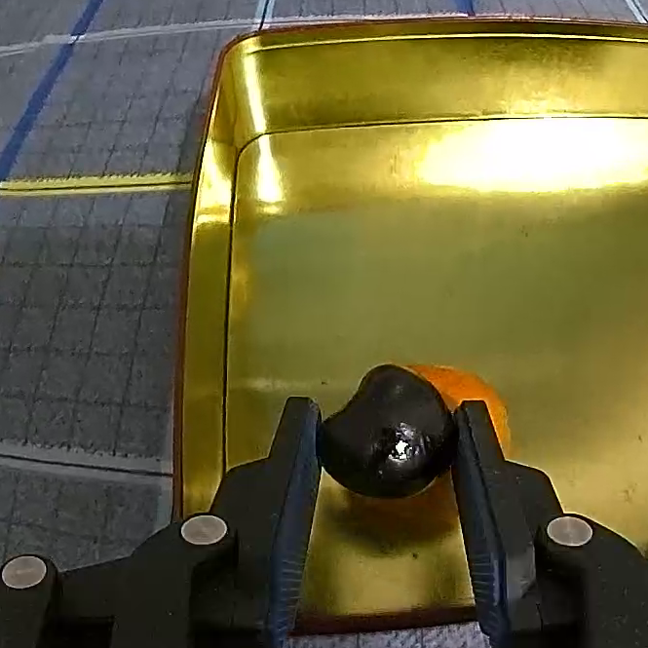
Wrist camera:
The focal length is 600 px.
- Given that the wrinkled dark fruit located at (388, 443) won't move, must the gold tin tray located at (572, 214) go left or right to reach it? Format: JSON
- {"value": "left"}
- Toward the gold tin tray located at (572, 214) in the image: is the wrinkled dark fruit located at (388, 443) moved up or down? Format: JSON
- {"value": "up"}
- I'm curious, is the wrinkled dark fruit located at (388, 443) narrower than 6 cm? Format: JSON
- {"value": true}
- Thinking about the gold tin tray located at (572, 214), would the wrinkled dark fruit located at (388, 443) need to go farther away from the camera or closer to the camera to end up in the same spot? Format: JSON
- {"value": "farther"}
